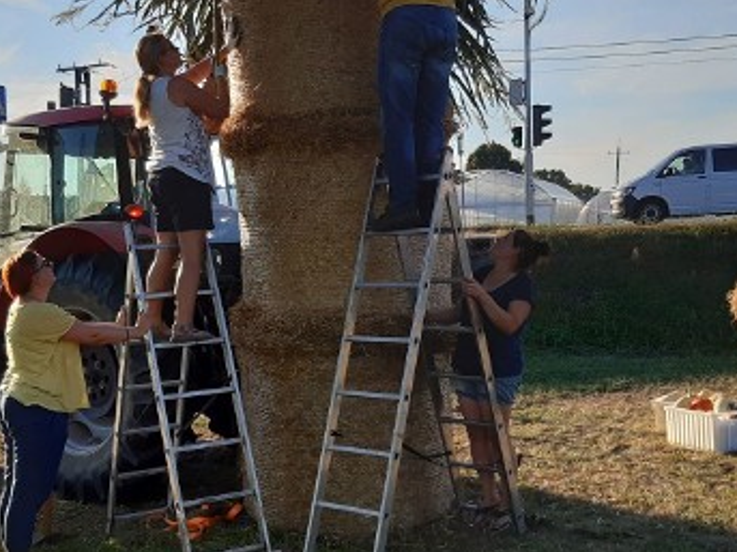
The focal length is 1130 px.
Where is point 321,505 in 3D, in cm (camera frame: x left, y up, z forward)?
(23, -113, 556)

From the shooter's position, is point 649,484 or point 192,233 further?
point 649,484

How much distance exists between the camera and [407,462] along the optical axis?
20.5 ft

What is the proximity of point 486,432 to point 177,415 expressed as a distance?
5.99ft

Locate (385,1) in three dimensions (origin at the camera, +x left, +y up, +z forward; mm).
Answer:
(-87, 1420, 5864)

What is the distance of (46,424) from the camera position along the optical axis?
5.47 metres

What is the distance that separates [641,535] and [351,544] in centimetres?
158

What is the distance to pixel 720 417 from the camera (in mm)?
8188

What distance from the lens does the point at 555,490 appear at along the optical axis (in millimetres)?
7319

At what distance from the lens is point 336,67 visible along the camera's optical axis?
623 cm

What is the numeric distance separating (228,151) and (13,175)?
9.54ft

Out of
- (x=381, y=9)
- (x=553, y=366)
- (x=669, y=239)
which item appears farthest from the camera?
(x=669, y=239)

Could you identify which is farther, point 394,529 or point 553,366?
point 553,366

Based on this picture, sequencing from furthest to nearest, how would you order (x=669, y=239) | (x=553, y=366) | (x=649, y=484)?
(x=669, y=239) > (x=553, y=366) > (x=649, y=484)

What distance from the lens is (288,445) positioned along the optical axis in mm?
6258

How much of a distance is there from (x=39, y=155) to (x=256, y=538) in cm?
366

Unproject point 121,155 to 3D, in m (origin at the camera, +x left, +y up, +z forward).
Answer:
(1.72, 0.84, 7.84)

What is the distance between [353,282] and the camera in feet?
19.7

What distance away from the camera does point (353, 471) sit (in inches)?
240

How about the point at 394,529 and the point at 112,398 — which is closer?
the point at 394,529

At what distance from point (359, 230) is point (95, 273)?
206 cm

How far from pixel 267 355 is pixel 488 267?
1598 millimetres

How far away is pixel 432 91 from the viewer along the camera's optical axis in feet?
19.6
